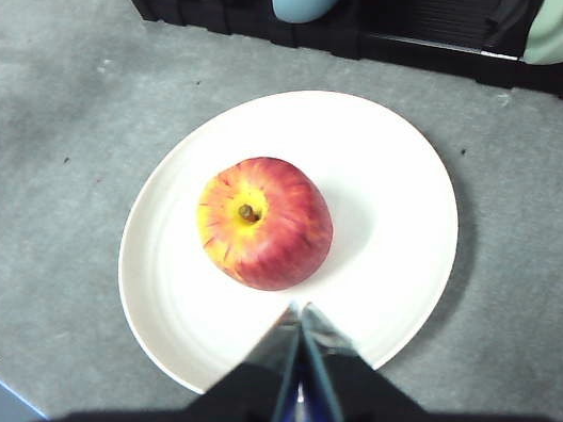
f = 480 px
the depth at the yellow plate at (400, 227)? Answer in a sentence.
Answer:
From the viewpoint of this photo, the yellow plate at (400, 227) is 275 mm away.
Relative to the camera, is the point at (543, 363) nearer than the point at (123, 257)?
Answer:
yes
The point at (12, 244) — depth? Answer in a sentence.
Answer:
The camera sees the point at (12, 244) at a depth of 364 mm.
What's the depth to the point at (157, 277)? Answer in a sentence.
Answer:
Relative to the camera, the point at (157, 277) sits at a depth of 303 mm.
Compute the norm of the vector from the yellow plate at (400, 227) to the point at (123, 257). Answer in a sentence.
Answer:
Going straight from the yellow plate at (400, 227) to the point at (123, 257) covers 169 mm.
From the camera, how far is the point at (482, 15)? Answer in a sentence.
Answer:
The photo places the point at (482, 15) at a depth of 341 mm.
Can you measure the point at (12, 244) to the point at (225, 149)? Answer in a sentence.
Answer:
The distance separating the point at (12, 244) and the point at (225, 149) is roughly 176 mm.
